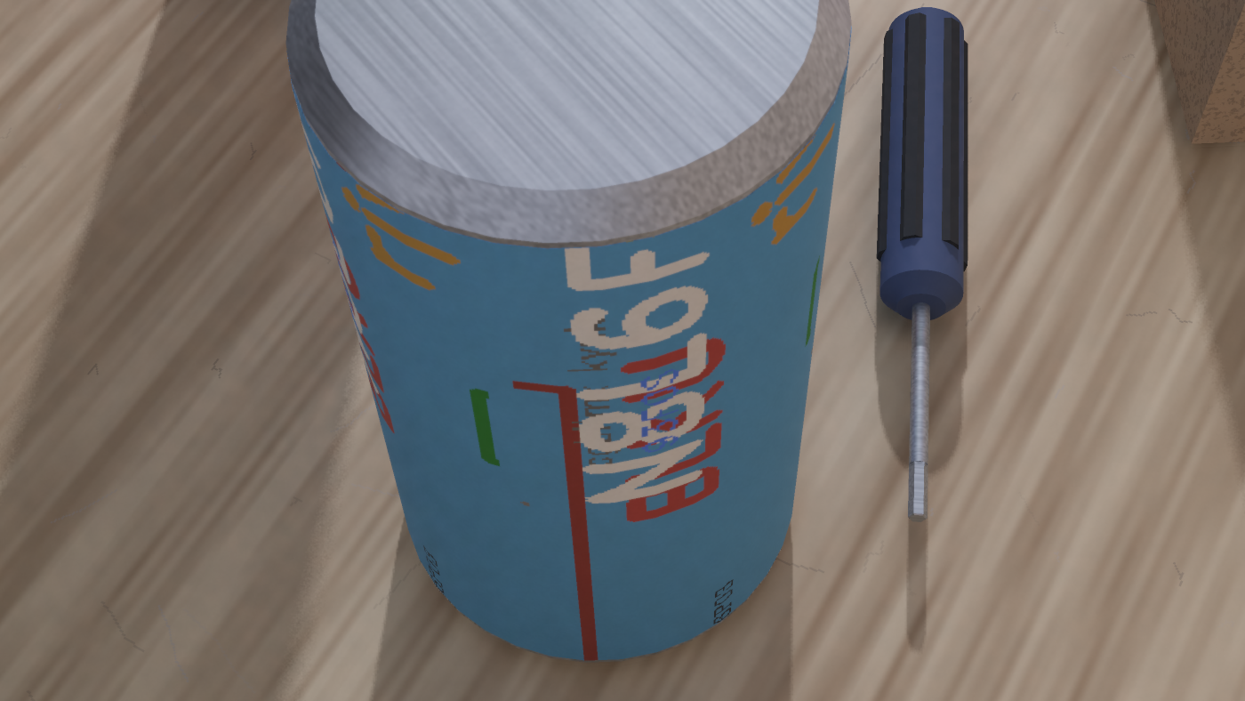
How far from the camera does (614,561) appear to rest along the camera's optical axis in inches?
10.27

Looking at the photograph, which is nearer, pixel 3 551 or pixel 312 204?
pixel 3 551

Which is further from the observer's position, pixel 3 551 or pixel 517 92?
pixel 3 551

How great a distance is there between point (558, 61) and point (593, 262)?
24 mm

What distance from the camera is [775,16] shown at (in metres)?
0.207

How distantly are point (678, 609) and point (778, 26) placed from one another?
10.7cm

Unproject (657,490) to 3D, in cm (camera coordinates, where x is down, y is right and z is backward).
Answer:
(1.9, 0.5, -24.6)

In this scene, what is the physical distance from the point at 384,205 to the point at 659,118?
0.032 m

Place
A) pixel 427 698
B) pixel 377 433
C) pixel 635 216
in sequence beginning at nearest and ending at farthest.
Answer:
pixel 635 216 → pixel 427 698 → pixel 377 433

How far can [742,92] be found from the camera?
0.660ft

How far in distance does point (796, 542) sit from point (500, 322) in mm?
112

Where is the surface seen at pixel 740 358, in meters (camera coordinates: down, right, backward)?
(0.001, 0.015, -0.228)

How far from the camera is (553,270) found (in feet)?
0.655

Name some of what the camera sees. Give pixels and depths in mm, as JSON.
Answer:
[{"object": "screwdriver", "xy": [923, 197], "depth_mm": 326}]

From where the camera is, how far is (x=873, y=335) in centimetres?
32.9

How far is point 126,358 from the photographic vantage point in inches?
12.97

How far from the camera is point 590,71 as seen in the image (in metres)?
0.203

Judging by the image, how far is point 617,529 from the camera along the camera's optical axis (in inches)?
9.95
